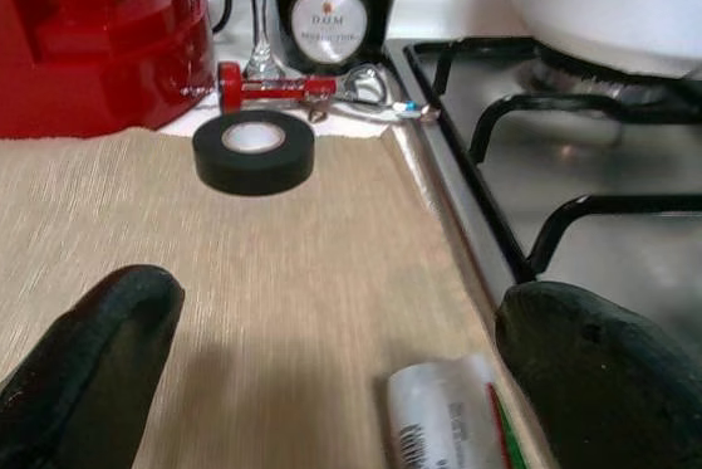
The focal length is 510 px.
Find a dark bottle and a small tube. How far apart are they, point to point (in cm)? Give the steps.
Dark bottle: at (332, 11), depth ≈ 34.1 cm
Small tube: at (457, 457), depth ≈ 13.7 cm
Difference across the image ≈ 22.1 cm
Depth difference = 34.1 − 13.7 = 20.4 cm
Total distance = √(difference across the image² + depth difference²) = √(22.1² + 20.4²) = 30.1 cm
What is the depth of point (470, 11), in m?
0.45
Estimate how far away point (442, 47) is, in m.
0.38
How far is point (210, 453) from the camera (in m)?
0.16
